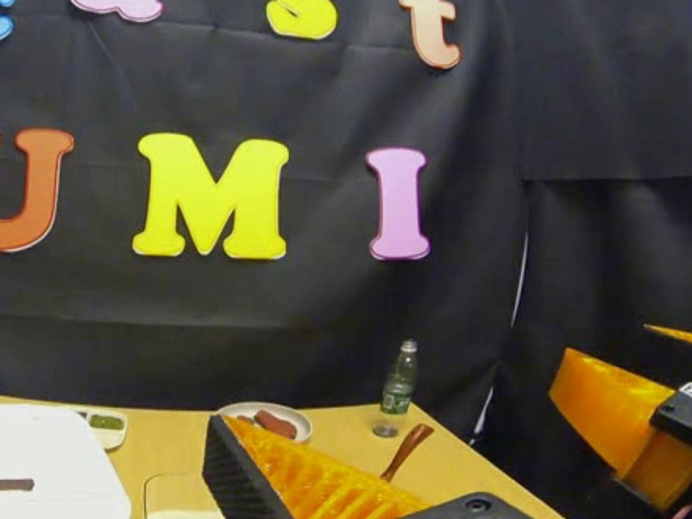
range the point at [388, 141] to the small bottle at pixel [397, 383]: 598 mm
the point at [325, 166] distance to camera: 1114 mm
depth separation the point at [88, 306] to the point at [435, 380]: 300 mm
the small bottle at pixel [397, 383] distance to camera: 950 mm
